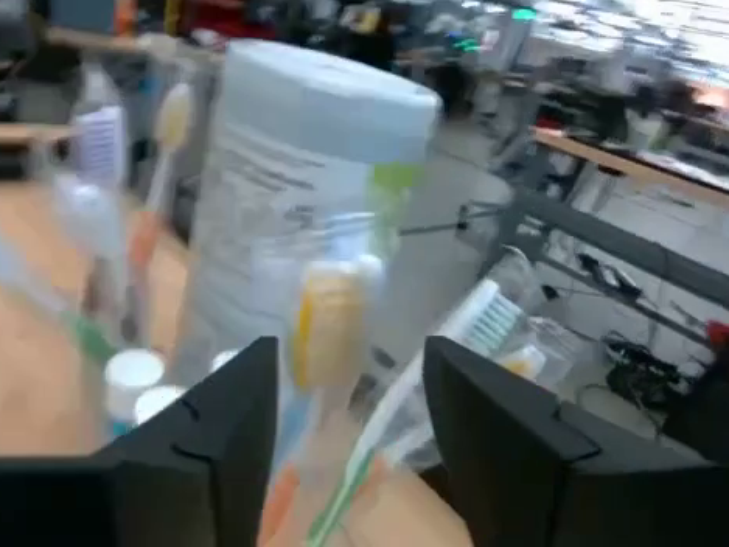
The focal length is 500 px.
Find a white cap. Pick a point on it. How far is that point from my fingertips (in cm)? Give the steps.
Where the fingertips would meet: at (351, 355), depth: about 10.9 cm
White cap: at (136, 367), depth: about 19.9 cm
Ahead = object depth - fingertip depth = 19.9 - 10.9 = 9.0 cm
Right of the fingertips: about -7.7 cm
Down from the fingertips: about 2.1 cm
Total distance = sqrt(ahead^2 + right^2 + down^2) = sqrt(9.0^2 + (-7.7)^2 + 2.1^2) = 12.0 cm
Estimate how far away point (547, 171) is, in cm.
261.7
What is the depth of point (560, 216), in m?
2.370
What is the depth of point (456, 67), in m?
5.134
